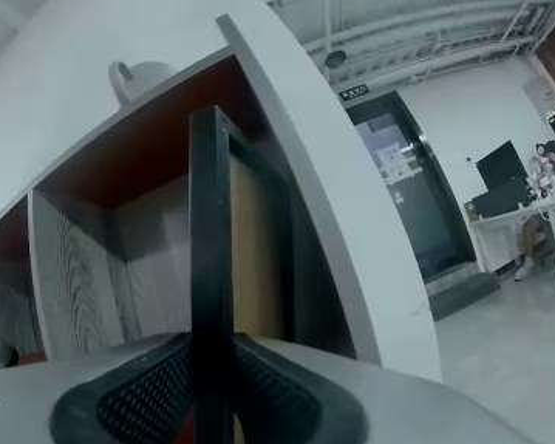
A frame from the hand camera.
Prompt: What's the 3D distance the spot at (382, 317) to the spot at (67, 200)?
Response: About 377 millimeters, straight-line.

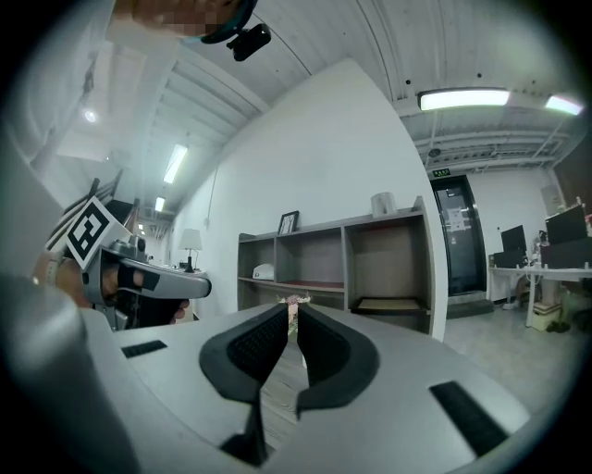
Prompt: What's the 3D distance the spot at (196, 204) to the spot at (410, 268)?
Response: About 2816 millimeters, straight-line.

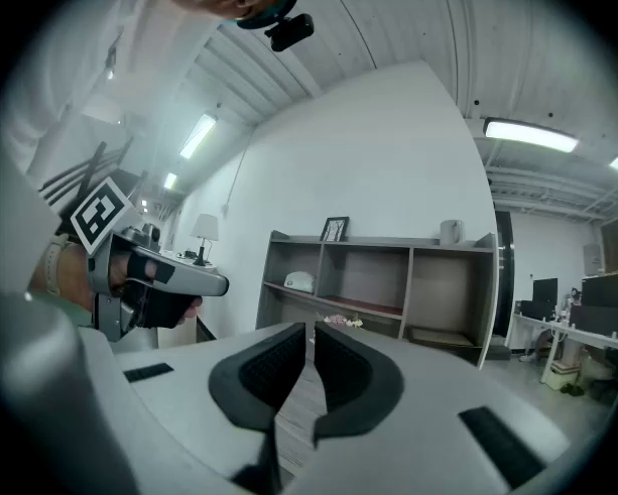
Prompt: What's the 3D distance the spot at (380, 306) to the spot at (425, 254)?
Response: About 248 millimeters, straight-line.

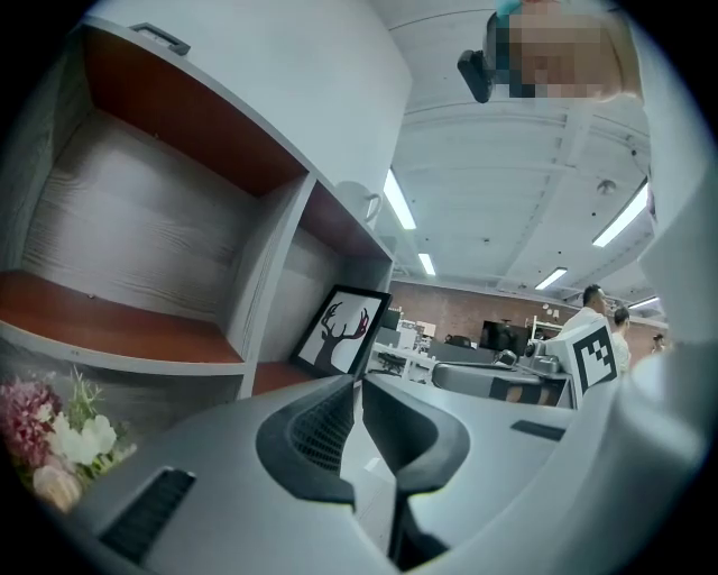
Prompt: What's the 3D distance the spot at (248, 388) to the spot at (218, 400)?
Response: About 89 millimeters, straight-line.

